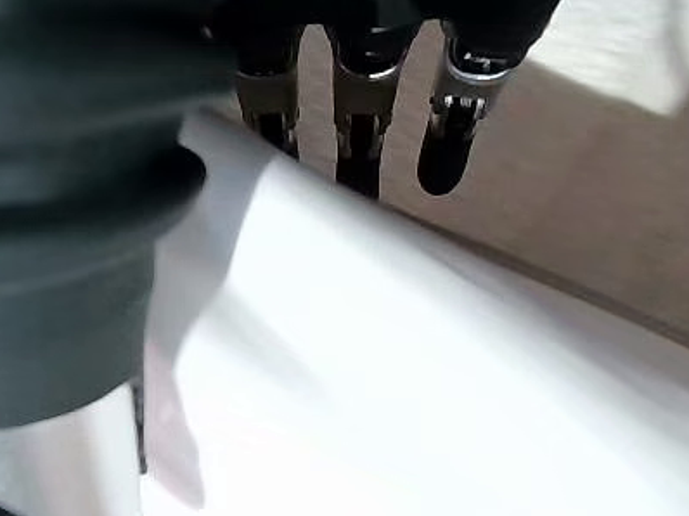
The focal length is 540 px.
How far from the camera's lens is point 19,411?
2.52 inches

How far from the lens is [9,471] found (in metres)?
0.067

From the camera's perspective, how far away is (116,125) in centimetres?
5.7

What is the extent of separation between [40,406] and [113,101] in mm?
39

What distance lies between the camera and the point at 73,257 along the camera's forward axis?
0.058 metres

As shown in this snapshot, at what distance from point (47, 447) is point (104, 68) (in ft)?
0.160

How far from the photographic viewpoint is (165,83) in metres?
0.059

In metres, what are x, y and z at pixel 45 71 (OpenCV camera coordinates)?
(-0.027, -0.017, 0.050)

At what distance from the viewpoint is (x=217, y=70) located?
2.58 inches

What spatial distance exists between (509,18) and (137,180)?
6.8 cm

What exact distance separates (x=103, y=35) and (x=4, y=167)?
1.6 cm

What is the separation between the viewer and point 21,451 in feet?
0.218

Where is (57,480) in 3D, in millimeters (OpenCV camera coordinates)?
(-41, 31, 70)

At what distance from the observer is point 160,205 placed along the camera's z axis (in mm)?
65

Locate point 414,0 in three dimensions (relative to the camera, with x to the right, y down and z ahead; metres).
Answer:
(0.010, -0.039, 0.092)

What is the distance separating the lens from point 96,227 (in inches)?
2.32

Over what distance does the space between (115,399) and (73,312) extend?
0.017m
